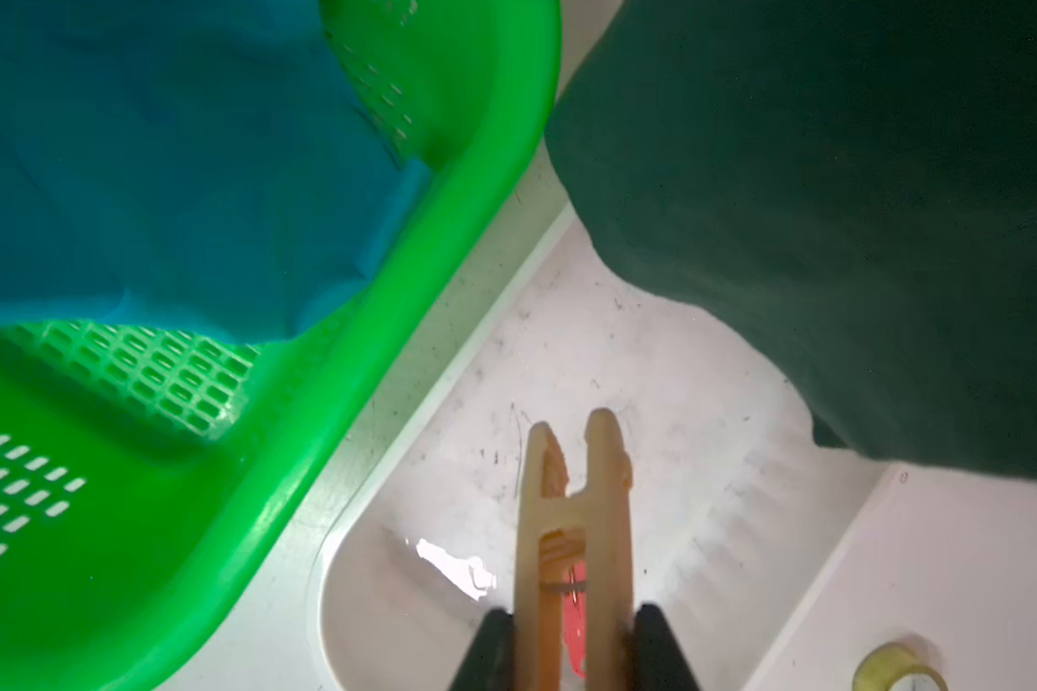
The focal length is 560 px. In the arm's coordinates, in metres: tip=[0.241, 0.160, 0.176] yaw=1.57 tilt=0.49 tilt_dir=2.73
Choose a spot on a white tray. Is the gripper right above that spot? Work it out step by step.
White tray: pixel (671, 373)
Going straight down, the gripper lands at: (506, 426)
Gap right in the picture ≈ 0.080 m
Gap up in the picture ≈ 0.022 m
Picture right, in the arm's axes = (cos(yaw), sin(yaw)) = (cos(1.57), sin(1.57)) = (0.001, 1.000)
Picture up, in the arm's axes = (-sin(yaw), cos(yaw)) = (-1.000, 0.001)
Move = gap right · picture right + gap up · picture up = 0.080 · (0.001, 1.000) + 0.022 · (-1.000, 0.001) = (-0.022, 0.080) m
New position = tip + move = (0.241, 0.160) + (-0.022, 0.080) = (0.219, 0.240) m
Distance to move = √((-0.022)² + 0.080²) = 0.083 m
Lined up (within 0.02 m)? 0.083 ≥ 0.02, so no
